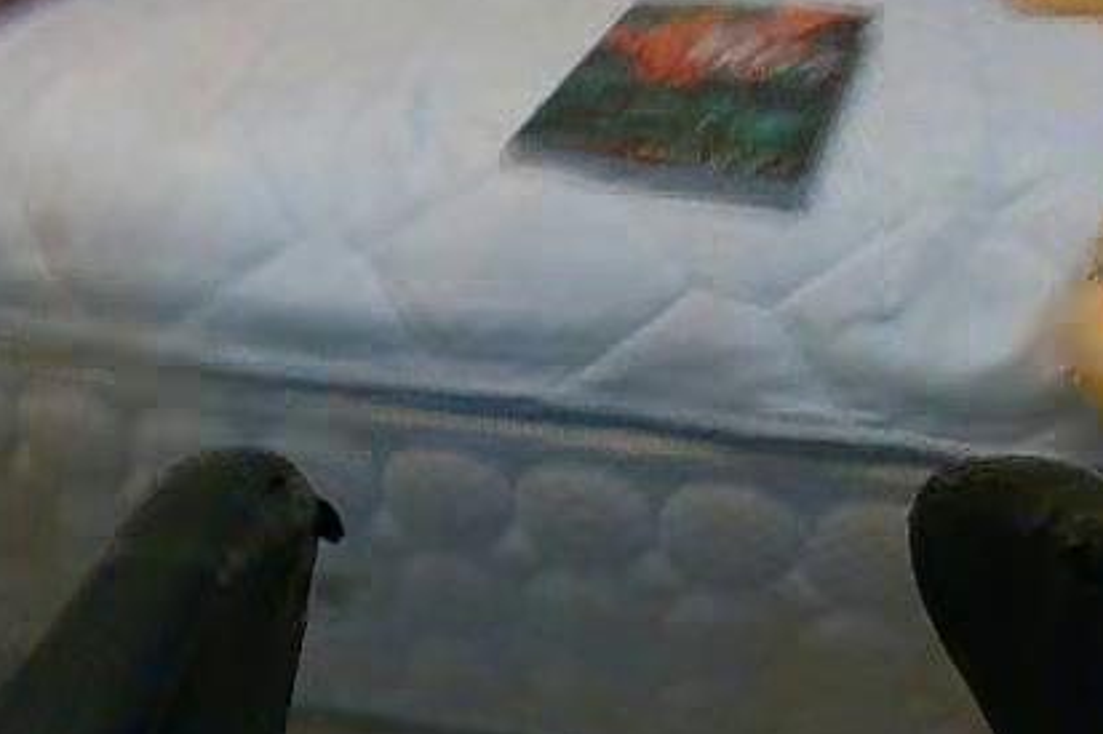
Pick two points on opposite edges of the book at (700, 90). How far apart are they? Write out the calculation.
Real span ≈ 14.3 cm
Edges: (570, 73), (840, 110)
Span in the image = √((840 − 570)² + (110 − 73)²) = 273 px
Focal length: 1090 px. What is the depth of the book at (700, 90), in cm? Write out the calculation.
Distance = focal length × real span / span in the image = 1090 × 14.3 / 273 = 57.1 cm
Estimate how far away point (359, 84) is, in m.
0.610
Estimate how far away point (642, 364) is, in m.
0.453
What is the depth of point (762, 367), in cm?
44.1
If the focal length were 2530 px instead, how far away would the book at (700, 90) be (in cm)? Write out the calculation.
Distance = focal length × real span / span in the image = 2530 × 14.3 / 273 = 132.5 cm
